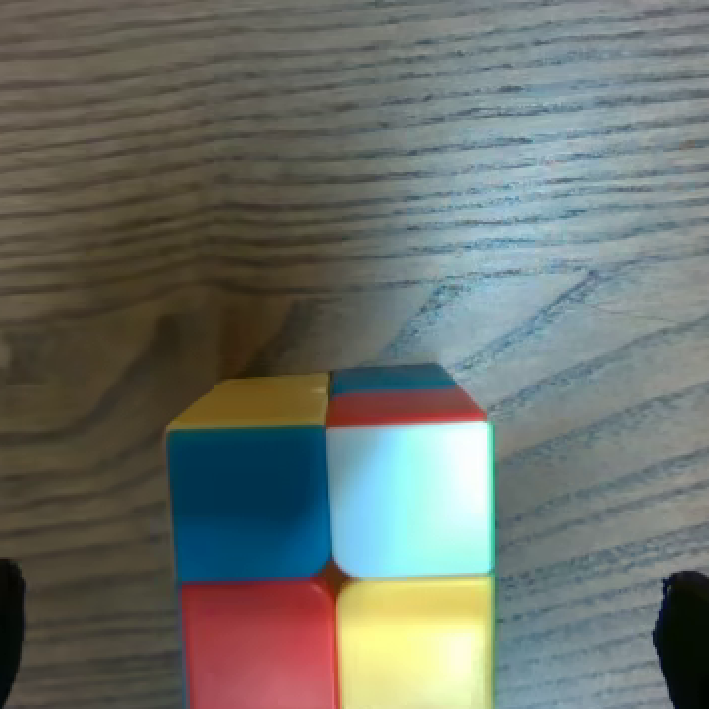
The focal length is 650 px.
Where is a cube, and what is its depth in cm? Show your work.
Position in the image: (415, 623)
Edges: (339, 647), (491, 647)
Size in the image = 491 - 339 = 152 px
Actual size ~ 2.4 cm
Distance = focal length * actual size / size in the image = 650 * 2.4 / 152 = 10.3 cm
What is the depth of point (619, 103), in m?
0.139
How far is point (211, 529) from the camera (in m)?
0.099
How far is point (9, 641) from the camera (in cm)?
9.1
